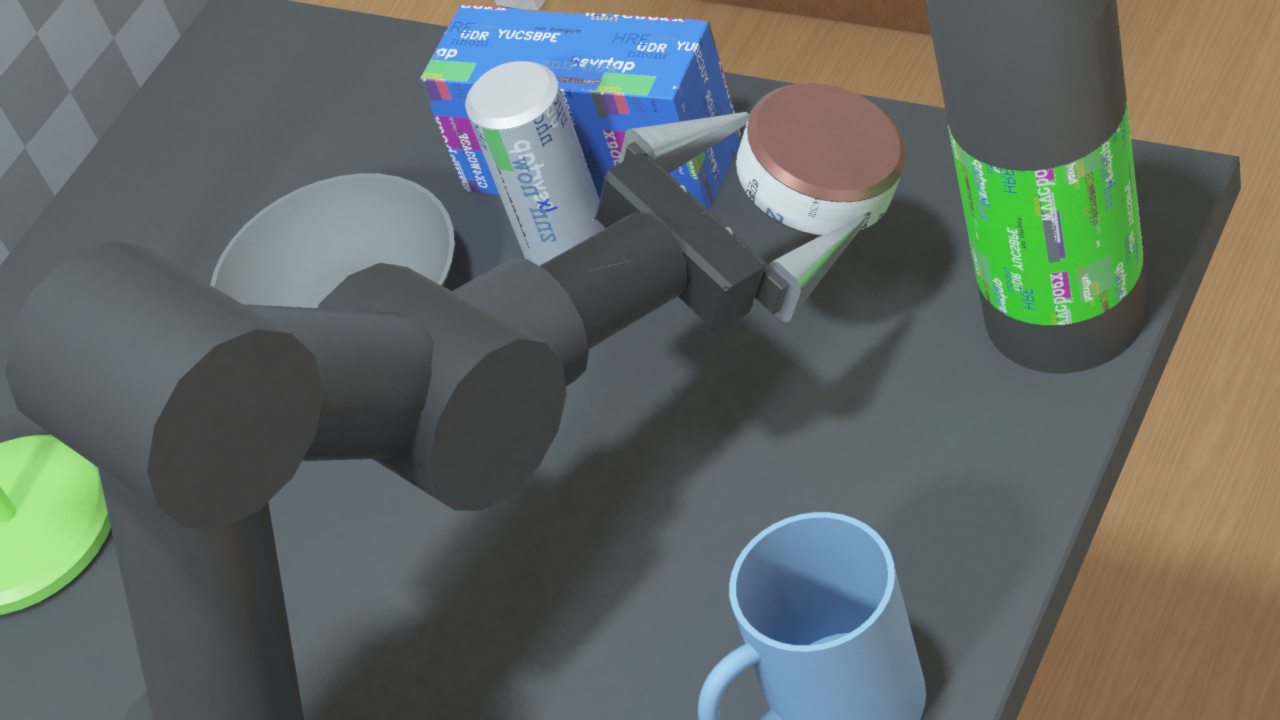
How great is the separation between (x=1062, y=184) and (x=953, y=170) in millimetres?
225

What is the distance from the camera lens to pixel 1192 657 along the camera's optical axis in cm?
213.4

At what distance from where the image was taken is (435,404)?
1019 millimetres

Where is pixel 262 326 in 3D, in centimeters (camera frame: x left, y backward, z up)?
(14.6, -89.6, 1.3)

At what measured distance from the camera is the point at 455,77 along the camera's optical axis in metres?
1.355

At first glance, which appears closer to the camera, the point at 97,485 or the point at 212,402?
the point at 212,402

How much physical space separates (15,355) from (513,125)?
40.7 cm

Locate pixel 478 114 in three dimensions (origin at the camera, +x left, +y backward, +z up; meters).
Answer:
(0.089, -1.273, 0.135)

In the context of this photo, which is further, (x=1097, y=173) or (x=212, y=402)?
(x=1097, y=173)

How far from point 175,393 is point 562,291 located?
260 millimetres

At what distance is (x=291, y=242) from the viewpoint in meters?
1.413

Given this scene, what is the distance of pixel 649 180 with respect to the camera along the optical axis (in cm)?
116.0

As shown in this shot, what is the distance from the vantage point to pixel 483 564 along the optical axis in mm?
1241

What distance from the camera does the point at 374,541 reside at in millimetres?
1269

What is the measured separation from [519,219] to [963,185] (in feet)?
0.924

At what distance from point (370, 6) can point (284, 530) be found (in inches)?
72.56

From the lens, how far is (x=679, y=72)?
1.312 m

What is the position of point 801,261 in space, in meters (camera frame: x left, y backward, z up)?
(-0.080, -1.149, 0.049)

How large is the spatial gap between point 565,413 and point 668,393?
0.059 meters

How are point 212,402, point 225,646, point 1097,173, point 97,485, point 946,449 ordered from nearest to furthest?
point 212,402 → point 225,646 → point 1097,173 → point 946,449 → point 97,485

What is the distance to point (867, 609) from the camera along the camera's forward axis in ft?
3.715

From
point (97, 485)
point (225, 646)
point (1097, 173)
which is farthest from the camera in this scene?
point (97, 485)
